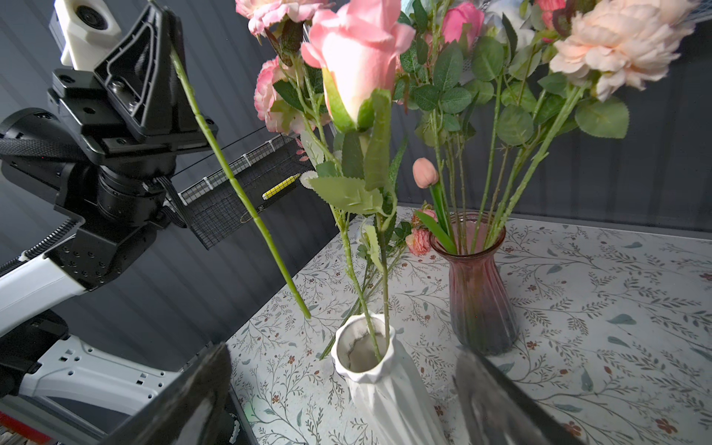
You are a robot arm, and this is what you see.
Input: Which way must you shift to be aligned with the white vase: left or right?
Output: right
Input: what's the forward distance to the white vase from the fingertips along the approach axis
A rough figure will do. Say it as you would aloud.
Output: three inches
